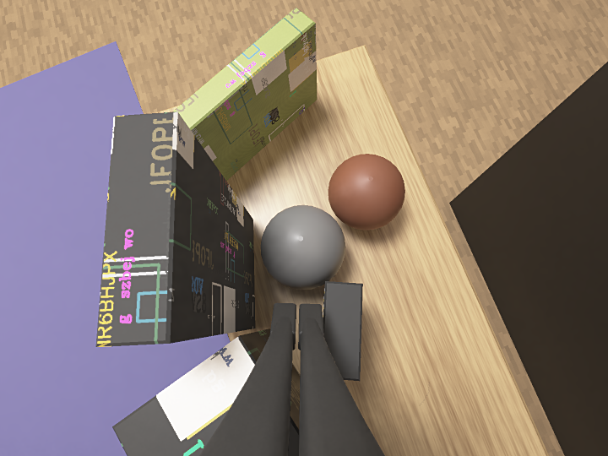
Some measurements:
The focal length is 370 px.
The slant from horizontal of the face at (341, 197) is 51°.
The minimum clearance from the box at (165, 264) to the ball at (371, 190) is 4.3 cm.
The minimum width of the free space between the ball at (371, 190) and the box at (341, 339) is 3.1 cm.
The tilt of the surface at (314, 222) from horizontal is 29°.
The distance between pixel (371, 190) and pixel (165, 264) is 11.0 cm.
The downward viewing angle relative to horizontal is 76°.
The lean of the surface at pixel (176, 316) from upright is 0°.
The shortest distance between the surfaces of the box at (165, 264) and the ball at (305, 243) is 0.7 cm.
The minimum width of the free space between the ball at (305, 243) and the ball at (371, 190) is 0.3 cm.
